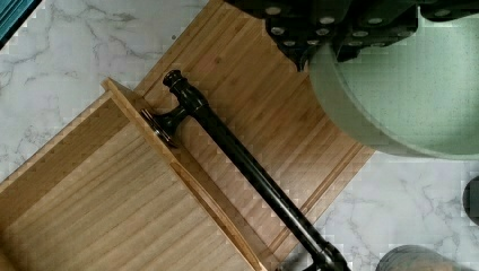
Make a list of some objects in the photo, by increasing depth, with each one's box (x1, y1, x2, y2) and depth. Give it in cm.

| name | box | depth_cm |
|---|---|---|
| wooden drawer | [0, 0, 373, 271] | 45.1 |
| wooden cutting board | [136, 0, 373, 261] | 48.1 |

